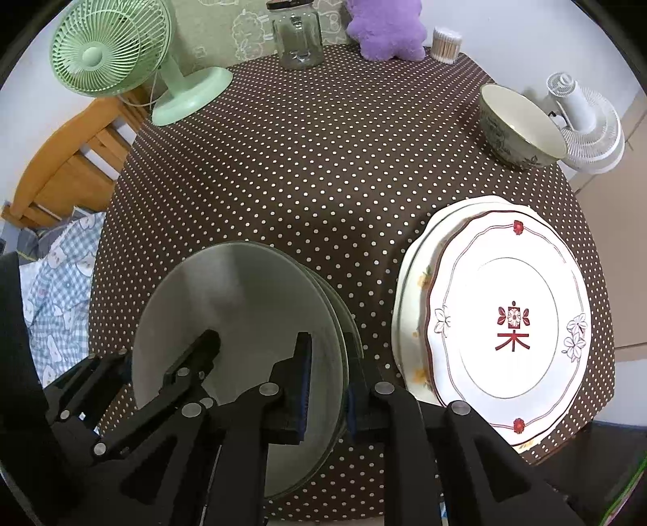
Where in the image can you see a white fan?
(586, 117)

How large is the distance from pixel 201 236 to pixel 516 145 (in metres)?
0.338

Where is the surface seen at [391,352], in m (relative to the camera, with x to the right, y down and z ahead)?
(0.055, 0.059, 0.184)

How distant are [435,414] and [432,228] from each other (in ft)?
0.450

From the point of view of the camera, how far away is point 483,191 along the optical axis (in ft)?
0.704

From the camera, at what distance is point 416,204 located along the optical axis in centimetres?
21.7

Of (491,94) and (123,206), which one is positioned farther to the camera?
(123,206)

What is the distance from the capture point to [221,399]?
137mm

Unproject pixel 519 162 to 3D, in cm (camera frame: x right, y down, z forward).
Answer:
(21.7, -12.5, 18.8)

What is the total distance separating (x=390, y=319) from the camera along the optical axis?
0.191 meters

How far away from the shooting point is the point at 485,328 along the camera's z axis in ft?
0.503

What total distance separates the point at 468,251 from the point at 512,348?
8.8cm

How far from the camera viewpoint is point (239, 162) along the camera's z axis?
25.5cm

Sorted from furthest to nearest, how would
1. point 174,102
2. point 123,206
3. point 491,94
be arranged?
point 174,102 > point 123,206 > point 491,94

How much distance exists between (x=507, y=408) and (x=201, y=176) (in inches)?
14.83

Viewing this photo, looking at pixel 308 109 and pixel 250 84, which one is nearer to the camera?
pixel 308 109

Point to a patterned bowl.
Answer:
(521, 125)

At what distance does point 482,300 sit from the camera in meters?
0.158

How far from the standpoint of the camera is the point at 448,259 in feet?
0.484
